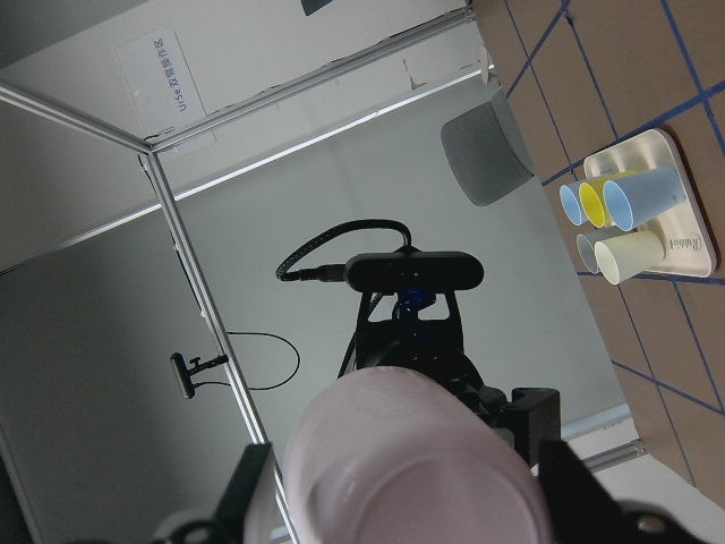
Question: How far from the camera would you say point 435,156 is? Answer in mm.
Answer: 2346 millimeters.

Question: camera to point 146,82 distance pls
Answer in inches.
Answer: 95.8 inches.

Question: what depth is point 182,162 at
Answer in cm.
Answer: 244.4 centimeters.

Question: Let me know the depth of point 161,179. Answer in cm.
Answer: 132.6 centimeters.

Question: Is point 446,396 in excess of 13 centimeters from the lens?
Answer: Yes.

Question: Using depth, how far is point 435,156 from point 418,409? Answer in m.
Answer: 2.285 meters.

